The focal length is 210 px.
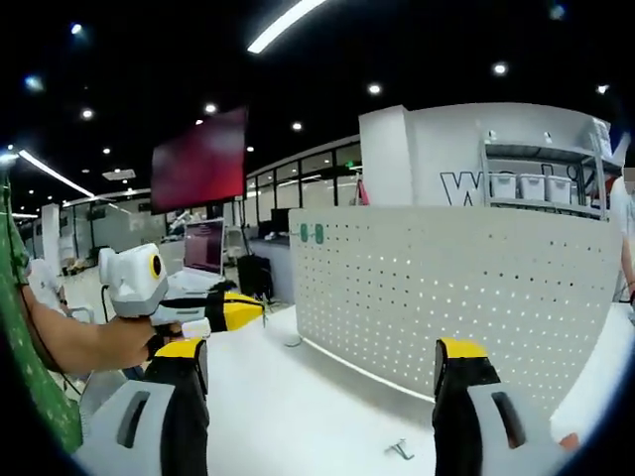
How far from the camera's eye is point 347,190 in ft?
12.865

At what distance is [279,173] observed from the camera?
519.3 cm

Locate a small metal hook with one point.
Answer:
(400,451)

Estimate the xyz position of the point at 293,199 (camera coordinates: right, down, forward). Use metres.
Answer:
(-0.675, -1.093, 4.950)

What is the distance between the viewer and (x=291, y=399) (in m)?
0.343

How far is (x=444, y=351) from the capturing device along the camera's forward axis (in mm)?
80

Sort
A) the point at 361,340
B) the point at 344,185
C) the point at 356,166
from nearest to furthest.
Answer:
1. the point at 361,340
2. the point at 356,166
3. the point at 344,185

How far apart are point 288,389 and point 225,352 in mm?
227

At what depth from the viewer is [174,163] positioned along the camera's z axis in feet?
2.278

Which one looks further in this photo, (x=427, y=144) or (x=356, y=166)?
(x=356, y=166)

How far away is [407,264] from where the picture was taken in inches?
12.55

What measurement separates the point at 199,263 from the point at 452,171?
2.754m

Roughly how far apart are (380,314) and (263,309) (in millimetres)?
233

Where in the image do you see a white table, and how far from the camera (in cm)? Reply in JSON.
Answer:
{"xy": [288, 408], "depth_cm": 31.7}

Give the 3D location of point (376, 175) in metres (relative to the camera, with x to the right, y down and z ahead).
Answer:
(0.747, -0.947, 2.652)

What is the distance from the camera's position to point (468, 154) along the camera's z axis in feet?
6.330

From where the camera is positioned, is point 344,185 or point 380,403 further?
point 344,185

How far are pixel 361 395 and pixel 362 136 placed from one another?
304.7 centimetres

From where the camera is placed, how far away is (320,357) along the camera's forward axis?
1.598 ft
